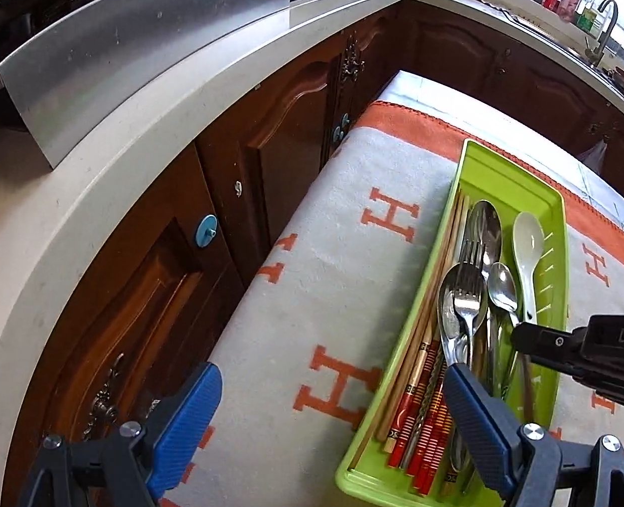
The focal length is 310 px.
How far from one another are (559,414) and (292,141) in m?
0.484

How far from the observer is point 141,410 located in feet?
0.952

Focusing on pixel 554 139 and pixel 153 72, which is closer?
pixel 153 72

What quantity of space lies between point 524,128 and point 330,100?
0.351m

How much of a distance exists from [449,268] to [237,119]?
0.246 metres

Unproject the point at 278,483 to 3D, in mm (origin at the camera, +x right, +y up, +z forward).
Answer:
(-23, -139, 150)

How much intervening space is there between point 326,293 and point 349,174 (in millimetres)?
122

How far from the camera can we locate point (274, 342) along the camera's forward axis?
198 mm

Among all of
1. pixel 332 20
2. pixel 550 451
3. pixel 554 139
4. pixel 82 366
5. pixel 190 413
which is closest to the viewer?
pixel 550 451

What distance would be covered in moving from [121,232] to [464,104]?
1.558 ft

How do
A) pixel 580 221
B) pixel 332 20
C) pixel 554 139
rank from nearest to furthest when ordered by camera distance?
pixel 580 221
pixel 332 20
pixel 554 139

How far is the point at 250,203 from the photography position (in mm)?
408

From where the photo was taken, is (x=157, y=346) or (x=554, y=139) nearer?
(x=157, y=346)

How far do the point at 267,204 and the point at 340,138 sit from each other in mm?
297

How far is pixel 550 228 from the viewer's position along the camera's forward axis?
0.235m

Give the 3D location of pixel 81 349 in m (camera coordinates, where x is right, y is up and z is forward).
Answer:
(-0.188, -0.071, 0.189)

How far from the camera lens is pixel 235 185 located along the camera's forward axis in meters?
0.352

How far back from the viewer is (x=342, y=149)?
303 millimetres

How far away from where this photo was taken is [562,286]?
0.596 feet

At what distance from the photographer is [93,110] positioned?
16.5cm

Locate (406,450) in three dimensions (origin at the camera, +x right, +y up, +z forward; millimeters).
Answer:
(58, -121, 156)

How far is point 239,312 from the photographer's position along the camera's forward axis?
0.208 meters

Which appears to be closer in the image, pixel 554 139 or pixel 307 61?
pixel 307 61
